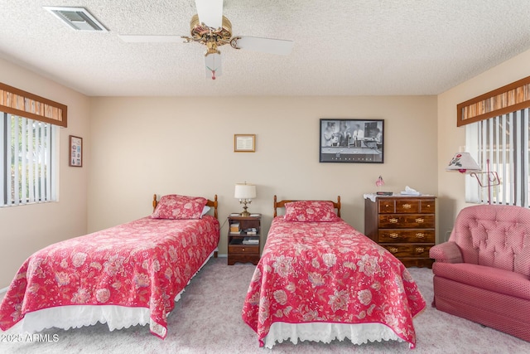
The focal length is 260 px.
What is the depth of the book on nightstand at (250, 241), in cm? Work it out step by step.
Edges: (242, 241), (259, 241)
Physical size ≈ 26.2 cm
Size in pixels = 259 - 242 = 17 px
Depth = focal length · physical size / size in pixels = 260 · 26.2 / 17 = 400.7 cm
